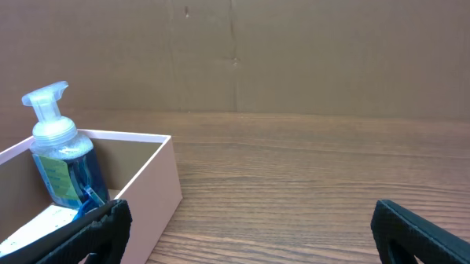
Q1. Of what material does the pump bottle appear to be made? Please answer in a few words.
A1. Translucent plastic

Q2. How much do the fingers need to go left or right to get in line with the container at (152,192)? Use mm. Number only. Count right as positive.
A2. -106

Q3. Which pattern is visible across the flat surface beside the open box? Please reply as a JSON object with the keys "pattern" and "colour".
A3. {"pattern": "wood grain", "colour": "brown"}

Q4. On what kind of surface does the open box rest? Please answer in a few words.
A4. A brown wood-grain surface

